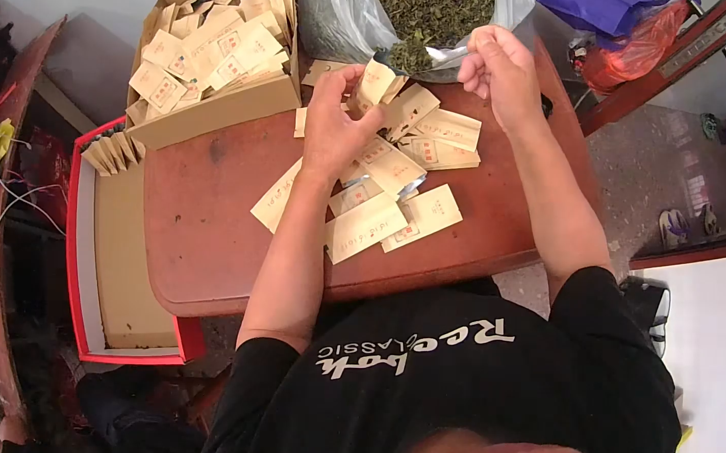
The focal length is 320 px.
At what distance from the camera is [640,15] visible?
0.33 meters

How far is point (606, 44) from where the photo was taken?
1.356ft

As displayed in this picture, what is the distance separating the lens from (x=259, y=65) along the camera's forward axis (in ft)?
1.17

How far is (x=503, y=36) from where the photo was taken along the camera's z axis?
0.827ft

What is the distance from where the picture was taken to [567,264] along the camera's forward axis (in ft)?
1.03

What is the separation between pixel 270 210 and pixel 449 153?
25.4 centimetres

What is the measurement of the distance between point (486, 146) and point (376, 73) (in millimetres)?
201

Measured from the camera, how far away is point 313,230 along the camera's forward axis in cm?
36.1

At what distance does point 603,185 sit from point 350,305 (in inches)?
59.53

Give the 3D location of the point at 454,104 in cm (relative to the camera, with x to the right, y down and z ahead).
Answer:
(13.2, -17.9, 42.1)

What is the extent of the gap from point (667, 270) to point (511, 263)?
4.710ft

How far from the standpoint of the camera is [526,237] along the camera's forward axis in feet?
1.39

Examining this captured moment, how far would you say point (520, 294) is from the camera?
3.780 feet

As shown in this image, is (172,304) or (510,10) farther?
(172,304)

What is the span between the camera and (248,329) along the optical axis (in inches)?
13.38

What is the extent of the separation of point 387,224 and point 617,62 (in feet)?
1.82

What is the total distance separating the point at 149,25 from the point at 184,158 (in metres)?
0.27

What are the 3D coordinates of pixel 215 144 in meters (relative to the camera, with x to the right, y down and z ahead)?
(-0.226, -0.121, 0.427)

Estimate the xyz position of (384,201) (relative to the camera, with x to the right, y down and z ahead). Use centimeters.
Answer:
(2.6, -3.0, 38.4)
